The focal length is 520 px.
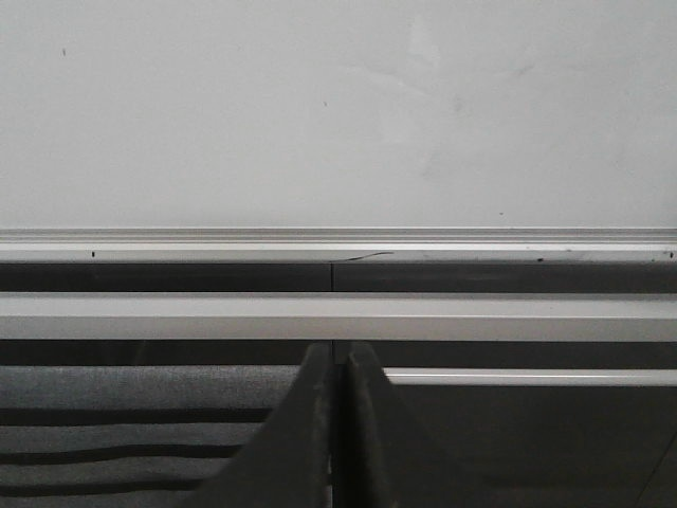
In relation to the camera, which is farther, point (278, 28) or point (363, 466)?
point (278, 28)

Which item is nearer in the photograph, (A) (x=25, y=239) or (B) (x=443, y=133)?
(B) (x=443, y=133)

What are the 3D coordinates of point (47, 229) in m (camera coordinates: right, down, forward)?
(-0.146, -0.002, 0.263)

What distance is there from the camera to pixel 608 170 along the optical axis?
0.231m

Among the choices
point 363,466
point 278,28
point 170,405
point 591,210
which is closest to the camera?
point 363,466

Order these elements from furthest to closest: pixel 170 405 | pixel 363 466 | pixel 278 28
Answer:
pixel 170 405, pixel 278 28, pixel 363 466

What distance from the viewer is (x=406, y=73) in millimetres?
216

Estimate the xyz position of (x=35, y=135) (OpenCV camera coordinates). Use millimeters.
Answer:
(-137, -44, 237)

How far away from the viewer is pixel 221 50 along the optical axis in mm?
214

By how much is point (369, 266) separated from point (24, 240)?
0.170 metres

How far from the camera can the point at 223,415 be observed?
1.012 ft

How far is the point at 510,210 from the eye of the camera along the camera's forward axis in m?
0.244

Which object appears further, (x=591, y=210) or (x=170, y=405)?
(x=170, y=405)

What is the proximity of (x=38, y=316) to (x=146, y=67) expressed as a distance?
0.463 ft

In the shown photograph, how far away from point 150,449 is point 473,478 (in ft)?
0.990

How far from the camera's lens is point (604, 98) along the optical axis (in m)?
0.217

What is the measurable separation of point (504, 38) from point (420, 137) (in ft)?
0.166

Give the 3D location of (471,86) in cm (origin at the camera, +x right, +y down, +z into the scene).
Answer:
(5.5, -6.1, 21.7)

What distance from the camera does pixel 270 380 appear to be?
29.1 centimetres

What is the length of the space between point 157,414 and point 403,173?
0.664 ft

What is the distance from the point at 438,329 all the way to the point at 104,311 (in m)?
0.171

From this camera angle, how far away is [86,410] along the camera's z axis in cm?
30.6

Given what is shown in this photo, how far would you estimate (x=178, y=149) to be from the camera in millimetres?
239
